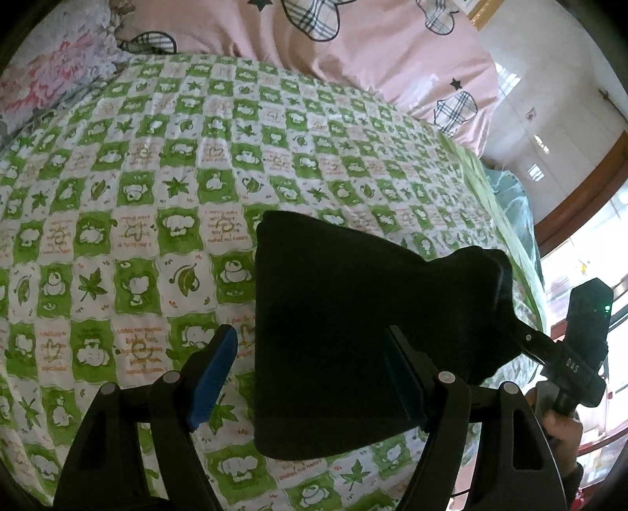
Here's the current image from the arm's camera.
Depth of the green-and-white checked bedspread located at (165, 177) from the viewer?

19.0 cm

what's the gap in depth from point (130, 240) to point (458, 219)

22.9 cm

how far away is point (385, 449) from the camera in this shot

15.7 cm

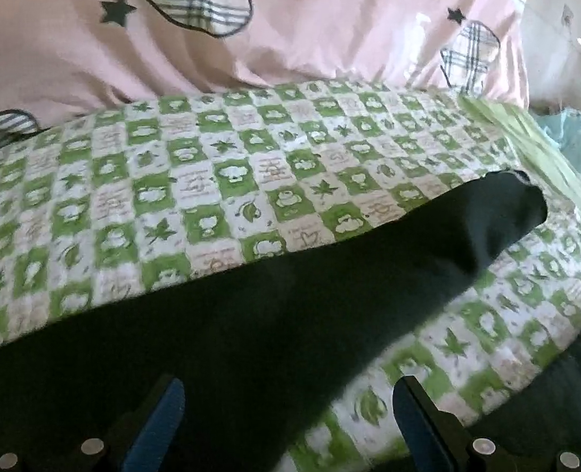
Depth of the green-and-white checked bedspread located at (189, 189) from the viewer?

29.0 cm

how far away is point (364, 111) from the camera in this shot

44.3 cm

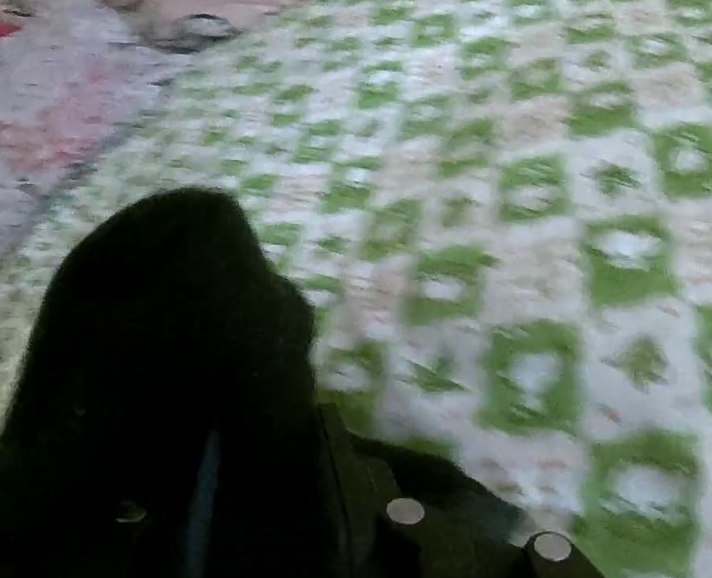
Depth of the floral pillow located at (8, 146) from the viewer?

49.2 cm

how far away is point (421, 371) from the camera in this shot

18.9 cm

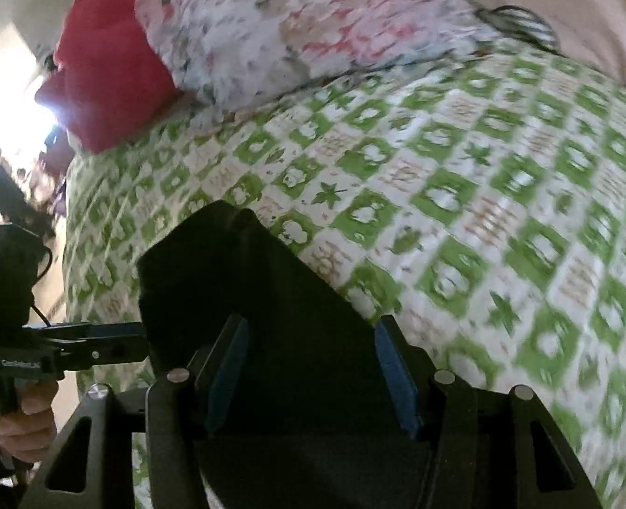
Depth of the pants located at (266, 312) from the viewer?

16.7 cm

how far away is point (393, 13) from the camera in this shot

22.3 cm

